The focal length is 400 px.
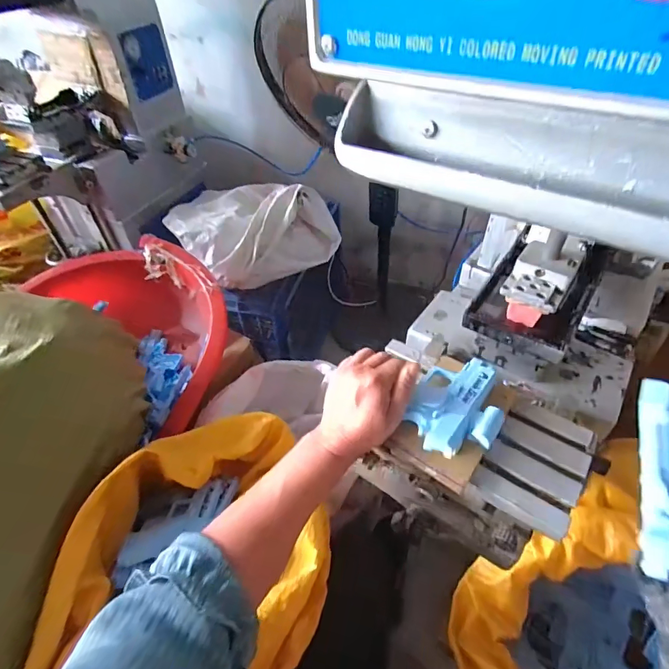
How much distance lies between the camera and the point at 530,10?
0.14 m

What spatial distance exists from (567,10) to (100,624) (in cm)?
41.5

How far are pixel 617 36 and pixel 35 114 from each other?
140.3 centimetres

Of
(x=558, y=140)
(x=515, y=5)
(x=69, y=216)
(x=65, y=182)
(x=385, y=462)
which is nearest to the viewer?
(x=515, y=5)

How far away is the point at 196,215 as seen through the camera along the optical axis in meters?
1.13

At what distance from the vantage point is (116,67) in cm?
116.8

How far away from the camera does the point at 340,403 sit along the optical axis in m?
0.37

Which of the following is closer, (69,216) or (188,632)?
(188,632)

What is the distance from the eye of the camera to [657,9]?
0.389 feet

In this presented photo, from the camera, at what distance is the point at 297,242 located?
1.28 meters

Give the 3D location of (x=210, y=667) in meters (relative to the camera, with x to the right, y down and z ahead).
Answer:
(-0.085, 0.230, 0.277)

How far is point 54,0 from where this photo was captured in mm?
1009

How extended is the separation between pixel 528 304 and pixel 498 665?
45.0 centimetres

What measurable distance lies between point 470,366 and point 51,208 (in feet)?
4.68

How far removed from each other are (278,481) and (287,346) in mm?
974

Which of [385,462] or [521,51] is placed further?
[385,462]

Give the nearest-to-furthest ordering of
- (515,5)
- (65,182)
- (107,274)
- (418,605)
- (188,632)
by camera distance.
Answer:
(515,5) → (188,632) → (418,605) → (107,274) → (65,182)

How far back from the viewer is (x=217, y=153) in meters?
1.61

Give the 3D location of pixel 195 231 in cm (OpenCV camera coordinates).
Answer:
(-38.5, -28.5, 111.0)

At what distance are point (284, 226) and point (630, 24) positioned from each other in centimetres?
104.0

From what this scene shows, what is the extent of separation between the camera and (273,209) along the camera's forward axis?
1.12 m

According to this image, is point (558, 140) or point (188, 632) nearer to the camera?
point (558, 140)

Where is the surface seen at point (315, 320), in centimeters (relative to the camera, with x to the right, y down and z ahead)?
(-8.0, -6.0, 170.1)
